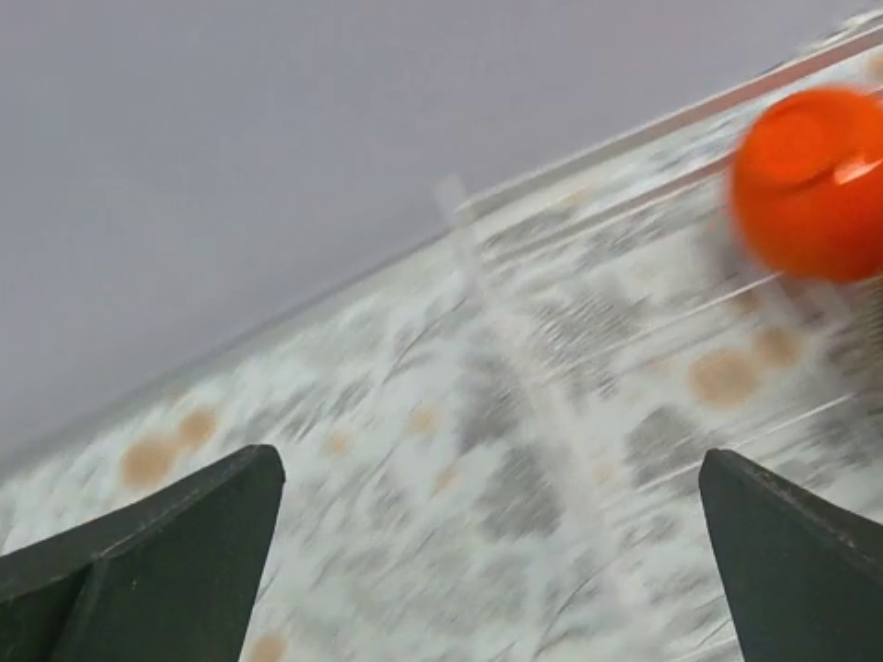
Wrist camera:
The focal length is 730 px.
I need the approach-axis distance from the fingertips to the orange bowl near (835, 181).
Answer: 0.23 m
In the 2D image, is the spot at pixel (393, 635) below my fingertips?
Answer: yes
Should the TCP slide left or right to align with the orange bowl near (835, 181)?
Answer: right
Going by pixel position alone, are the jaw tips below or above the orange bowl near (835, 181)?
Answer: below
